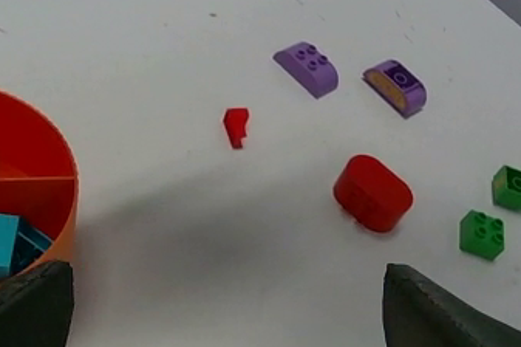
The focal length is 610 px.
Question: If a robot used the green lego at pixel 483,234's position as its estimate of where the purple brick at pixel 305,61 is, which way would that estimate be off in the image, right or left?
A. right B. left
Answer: A.

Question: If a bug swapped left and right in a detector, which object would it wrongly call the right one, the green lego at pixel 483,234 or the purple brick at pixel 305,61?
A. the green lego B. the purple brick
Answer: B.

